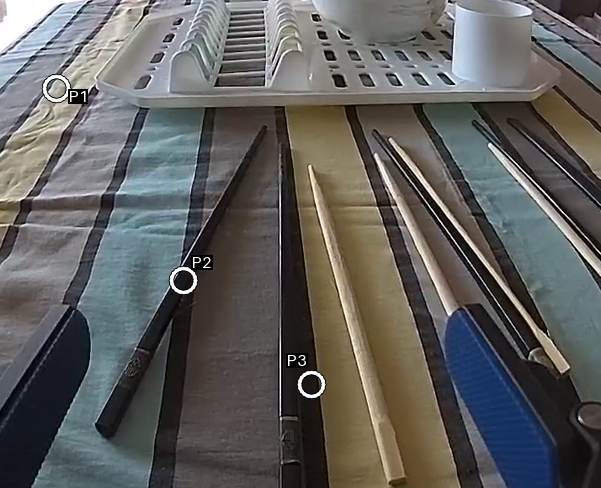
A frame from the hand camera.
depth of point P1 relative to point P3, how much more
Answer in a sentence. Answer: The depth gap between point P3 and the farther point P1 is 212 millimetres.
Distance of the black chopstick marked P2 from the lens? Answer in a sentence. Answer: The depth of the black chopstick marked P2 is 231 millimetres.
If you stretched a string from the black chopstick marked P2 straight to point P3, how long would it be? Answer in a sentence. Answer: The segment joining the black chopstick marked P2 and point P3 has a length of 77 millimetres.
